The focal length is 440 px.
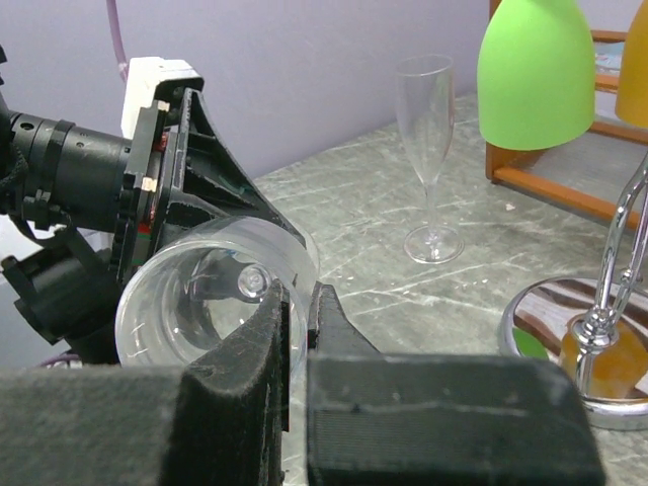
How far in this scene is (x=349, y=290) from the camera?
484mm

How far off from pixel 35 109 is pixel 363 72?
1.620 ft

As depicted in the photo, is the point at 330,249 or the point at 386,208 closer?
the point at 330,249

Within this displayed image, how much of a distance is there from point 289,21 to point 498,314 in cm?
51.4

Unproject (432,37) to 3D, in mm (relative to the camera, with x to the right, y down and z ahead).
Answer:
(192, -362, 771)

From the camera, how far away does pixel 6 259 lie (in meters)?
0.362

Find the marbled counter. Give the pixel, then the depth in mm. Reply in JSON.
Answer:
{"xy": [414, 305], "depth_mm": 450}

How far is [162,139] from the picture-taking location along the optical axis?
0.242 meters

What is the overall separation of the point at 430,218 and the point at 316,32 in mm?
359

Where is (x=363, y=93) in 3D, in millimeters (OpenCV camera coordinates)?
(70, -261, 765)

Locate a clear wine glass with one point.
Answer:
(201, 305)

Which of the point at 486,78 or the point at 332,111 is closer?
the point at 486,78

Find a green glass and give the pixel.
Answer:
(535, 71)

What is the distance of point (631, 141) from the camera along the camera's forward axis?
0.587 metres

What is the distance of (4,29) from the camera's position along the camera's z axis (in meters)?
0.520

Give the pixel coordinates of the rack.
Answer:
(640, 203)

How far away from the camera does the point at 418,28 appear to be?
2.463 feet

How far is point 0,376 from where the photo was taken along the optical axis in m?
0.034

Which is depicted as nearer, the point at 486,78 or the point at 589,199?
the point at 486,78

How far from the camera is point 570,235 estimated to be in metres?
0.483

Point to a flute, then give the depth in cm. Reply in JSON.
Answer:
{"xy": [425, 133], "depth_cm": 41.1}

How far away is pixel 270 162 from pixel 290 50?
0.182 meters
